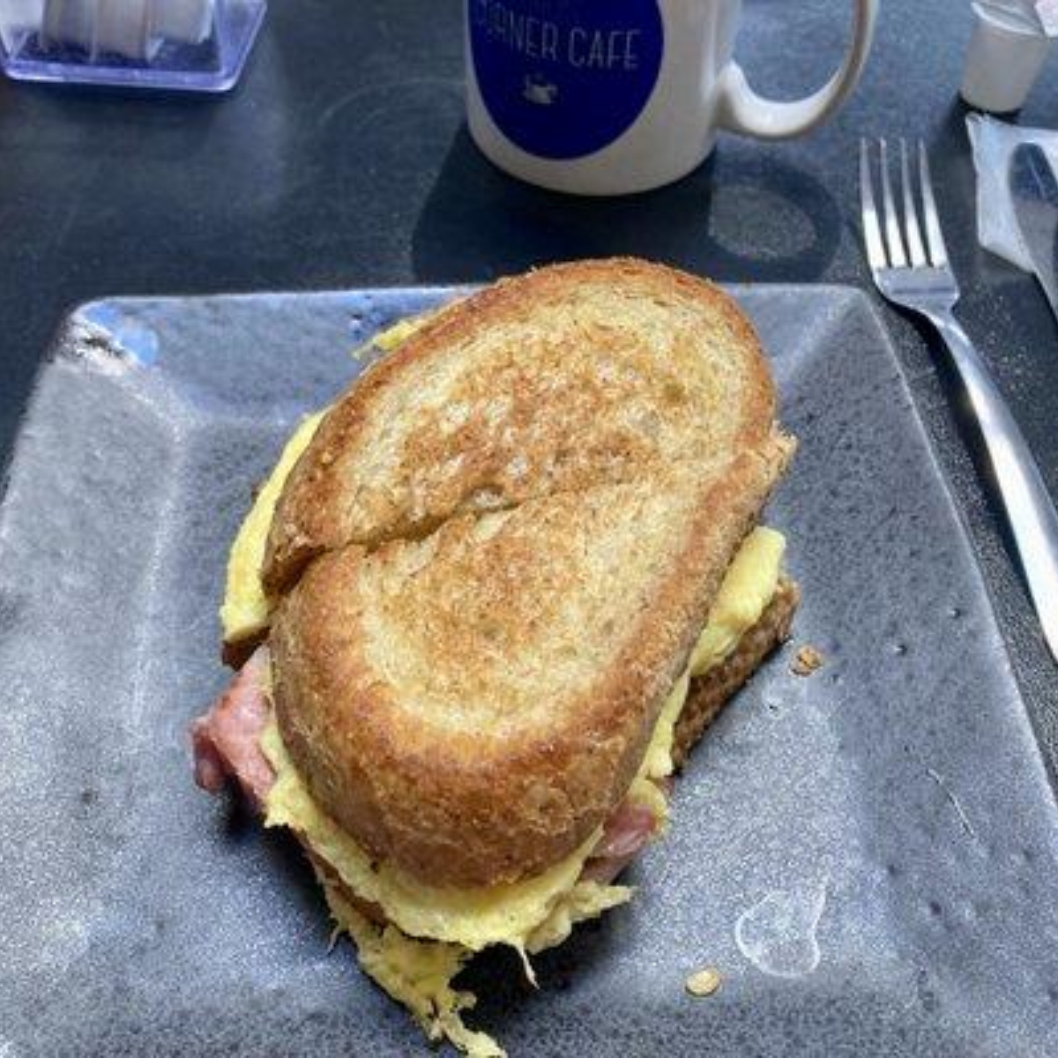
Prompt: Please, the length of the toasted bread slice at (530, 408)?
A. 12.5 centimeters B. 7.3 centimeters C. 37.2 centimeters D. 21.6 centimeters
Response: A.

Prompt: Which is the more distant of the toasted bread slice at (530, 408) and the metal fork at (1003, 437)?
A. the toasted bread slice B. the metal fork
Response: B.

